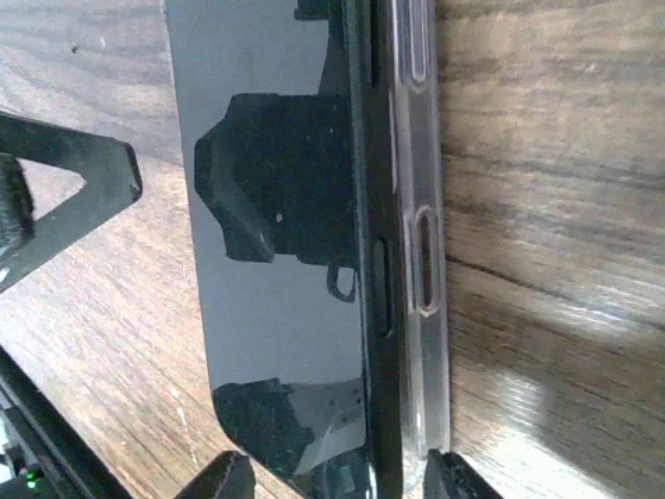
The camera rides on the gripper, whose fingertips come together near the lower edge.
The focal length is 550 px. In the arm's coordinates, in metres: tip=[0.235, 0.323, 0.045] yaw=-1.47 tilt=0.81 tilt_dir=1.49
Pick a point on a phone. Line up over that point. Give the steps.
Phone: pixel (281, 37)
Where the gripper would land: (372, 464)
Error right in the image ≈ -0.025 m
Error up in the image ≈ 0.075 m
Image right, in the arm's axes = (cos(yaw), sin(yaw)) = (cos(-1.47), sin(-1.47)) = (0.101, -0.995)
Image up, in the arm's axes = (-sin(yaw), cos(yaw)) = (0.995, 0.101)
Move = error right × image right + error up × image up = -0.025 × (0.101, -0.995) + 0.075 × (0.995, 0.101) = (0.072, 0.032) m
Target = tip + move = (0.235, 0.323) + (0.072, 0.032) = (0.307, 0.355) m
Distance to move = √(0.072² + 0.032²) = 0.079 m
Already lined up (within 0.02 m)? 0.079 ≥ 0.02, so no
